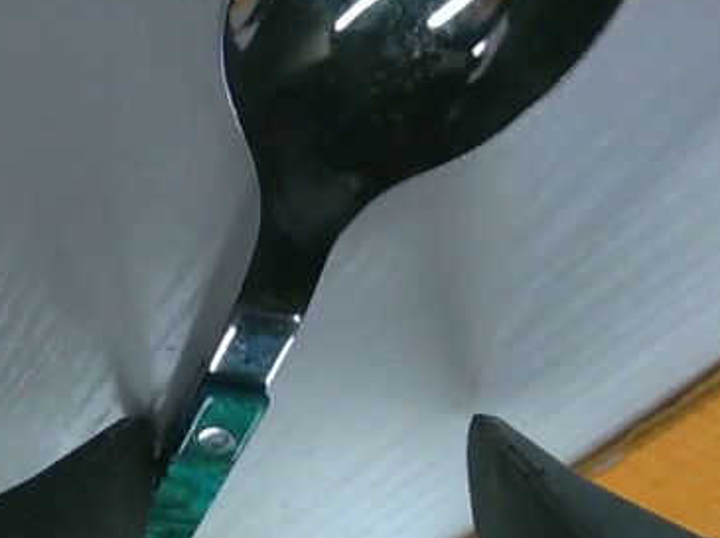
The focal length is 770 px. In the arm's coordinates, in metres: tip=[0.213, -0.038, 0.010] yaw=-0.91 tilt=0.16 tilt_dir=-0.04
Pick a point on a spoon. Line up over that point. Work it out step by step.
Spoon: at (413, 0)
Going straight down, the gripper lands at: (305, 421)
Error right in the picture ≈ 0.013 m
Error up in the picture ≈ 0.082 m
Picture right, in the arm's axes = (cos(yaw), sin(yaw)) = (cos(-0.91), sin(-0.91)) = (0.614, -0.790)
Picture up, in the arm's axes = (-sin(yaw), cos(yaw)) = (0.790, 0.614)
Move = error right × picture right + error up × picture up = 0.013 × (0.614, -0.790) + 0.082 × (0.790, 0.614) = (0.073, 0.040) m
Target = tip + move = (0.213, -0.038) + (0.073, 0.040) = (0.286, 0.002) m
Distance to move = √(0.073² + 0.040²) = 0.083 m
Lined up already (within 0.02 m)? 0.083 ≥ 0.02, so no
